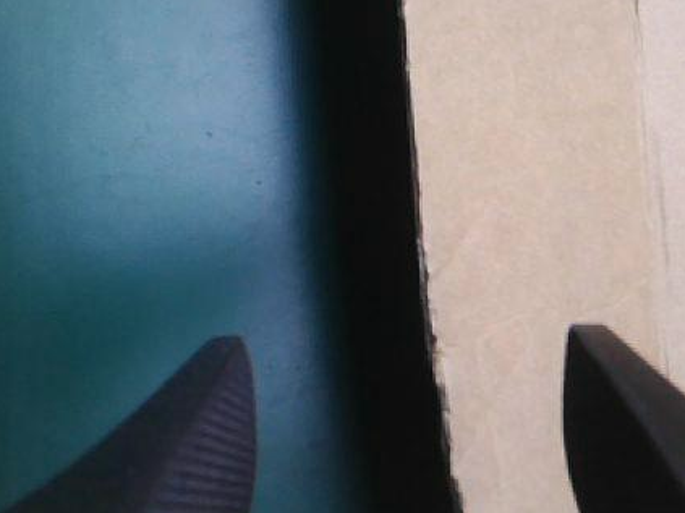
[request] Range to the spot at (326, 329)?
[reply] roughly 19 cm
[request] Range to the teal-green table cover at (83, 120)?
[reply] roughly 17 cm
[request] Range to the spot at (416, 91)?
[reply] roughly 19 cm
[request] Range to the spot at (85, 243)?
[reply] roughly 17 cm
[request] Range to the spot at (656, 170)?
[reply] roughly 23 cm
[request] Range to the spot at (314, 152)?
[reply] roughly 19 cm
